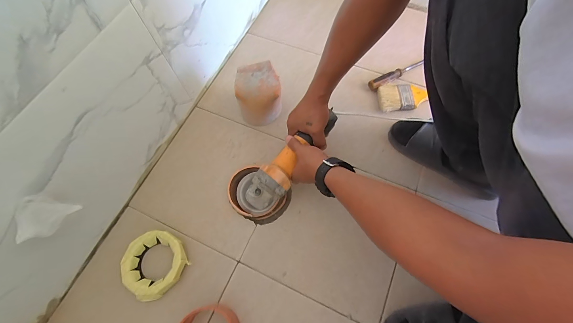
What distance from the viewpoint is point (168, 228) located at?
56.8 cm

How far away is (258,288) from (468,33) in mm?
527

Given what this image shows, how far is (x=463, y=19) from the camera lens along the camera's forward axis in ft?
0.916

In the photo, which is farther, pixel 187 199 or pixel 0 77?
pixel 187 199

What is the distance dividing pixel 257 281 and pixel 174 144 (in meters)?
0.384

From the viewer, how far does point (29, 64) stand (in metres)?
0.337

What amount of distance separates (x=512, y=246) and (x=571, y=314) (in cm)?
7.1

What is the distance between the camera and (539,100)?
226 millimetres

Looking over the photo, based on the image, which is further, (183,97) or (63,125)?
(183,97)

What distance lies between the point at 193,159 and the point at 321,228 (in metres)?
0.342

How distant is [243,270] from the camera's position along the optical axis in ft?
1.746

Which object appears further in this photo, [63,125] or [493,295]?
[63,125]

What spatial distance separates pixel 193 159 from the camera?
617 millimetres

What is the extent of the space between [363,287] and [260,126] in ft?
1.412

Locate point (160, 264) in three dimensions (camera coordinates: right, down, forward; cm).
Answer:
(-26.3, 21.5, 53.4)

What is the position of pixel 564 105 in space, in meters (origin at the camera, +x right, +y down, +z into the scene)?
(0.226, -0.045, 0.208)

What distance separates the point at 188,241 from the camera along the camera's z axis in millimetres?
555

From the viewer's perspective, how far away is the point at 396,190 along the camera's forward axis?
0.325 m

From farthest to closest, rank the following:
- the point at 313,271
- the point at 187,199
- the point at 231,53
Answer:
the point at 231,53
the point at 187,199
the point at 313,271

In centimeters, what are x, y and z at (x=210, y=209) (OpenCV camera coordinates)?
(-17.1, 10.8, 57.7)

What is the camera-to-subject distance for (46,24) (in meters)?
0.336

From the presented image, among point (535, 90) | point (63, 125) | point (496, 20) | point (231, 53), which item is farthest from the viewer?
point (231, 53)

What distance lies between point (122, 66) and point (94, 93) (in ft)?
0.221
